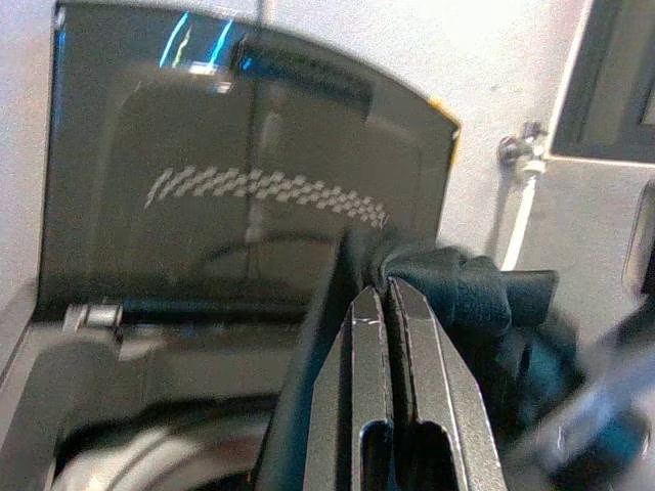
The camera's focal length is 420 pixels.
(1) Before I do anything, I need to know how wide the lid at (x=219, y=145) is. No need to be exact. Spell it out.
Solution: Eleven inches.
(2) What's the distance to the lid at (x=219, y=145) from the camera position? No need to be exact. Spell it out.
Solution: Sixteen inches.
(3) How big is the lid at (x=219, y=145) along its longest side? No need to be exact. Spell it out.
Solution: Seventeen inches.
